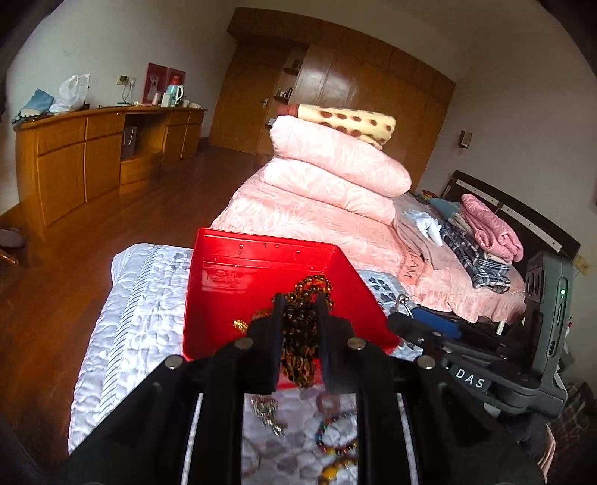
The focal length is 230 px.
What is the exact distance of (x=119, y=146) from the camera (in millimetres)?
1152

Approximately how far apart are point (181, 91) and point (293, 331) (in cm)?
249.1

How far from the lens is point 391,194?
97.0cm

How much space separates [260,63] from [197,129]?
1813mm

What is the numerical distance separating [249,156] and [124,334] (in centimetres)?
381.8

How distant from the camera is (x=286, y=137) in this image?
862 mm

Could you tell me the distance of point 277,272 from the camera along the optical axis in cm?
41.2

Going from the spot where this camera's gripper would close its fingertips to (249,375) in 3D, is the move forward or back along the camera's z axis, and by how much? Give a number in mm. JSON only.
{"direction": "back", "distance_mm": 64}

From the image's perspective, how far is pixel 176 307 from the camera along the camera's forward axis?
0.27 meters

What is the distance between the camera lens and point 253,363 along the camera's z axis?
0.233ft

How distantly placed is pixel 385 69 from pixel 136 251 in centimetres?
374.6

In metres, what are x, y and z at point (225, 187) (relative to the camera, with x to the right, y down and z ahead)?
(-0.733, -0.563, 2.129)

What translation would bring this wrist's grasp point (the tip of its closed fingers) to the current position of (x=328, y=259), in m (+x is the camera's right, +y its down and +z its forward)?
(0.054, -0.007, 0.306)

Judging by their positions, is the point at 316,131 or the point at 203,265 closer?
the point at 203,265

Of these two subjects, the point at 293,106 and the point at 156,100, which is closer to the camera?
the point at 293,106

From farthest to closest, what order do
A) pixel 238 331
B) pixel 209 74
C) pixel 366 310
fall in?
1. pixel 209 74
2. pixel 366 310
3. pixel 238 331

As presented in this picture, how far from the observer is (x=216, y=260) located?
1.220 feet

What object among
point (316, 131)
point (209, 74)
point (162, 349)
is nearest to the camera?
point (162, 349)

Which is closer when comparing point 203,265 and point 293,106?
point 203,265

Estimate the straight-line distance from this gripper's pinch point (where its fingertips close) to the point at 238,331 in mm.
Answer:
183

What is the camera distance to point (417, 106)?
273.3 cm

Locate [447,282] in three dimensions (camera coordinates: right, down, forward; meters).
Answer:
(0.677, 0.170, 0.888)

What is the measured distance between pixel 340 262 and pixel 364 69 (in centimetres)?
348.2

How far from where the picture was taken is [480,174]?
6.337ft

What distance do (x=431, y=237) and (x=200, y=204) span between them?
1.64 metres

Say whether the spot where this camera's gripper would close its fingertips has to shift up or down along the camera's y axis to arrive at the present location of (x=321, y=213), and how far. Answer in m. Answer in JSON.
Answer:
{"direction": "up", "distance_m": 0.159}

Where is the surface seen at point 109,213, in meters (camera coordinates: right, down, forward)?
(-1.294, -0.213, 1.145)
